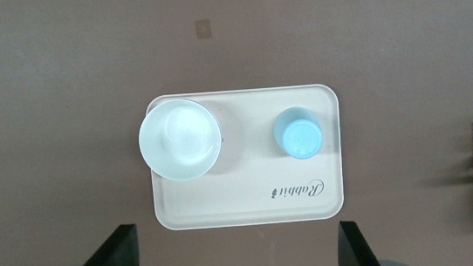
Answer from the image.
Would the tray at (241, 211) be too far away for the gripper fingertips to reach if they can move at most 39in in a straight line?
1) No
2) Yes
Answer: 1
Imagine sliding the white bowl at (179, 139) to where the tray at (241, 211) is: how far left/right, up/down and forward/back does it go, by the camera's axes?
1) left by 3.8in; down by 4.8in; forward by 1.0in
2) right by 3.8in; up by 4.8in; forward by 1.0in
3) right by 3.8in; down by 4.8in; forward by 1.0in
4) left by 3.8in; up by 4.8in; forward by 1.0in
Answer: 3
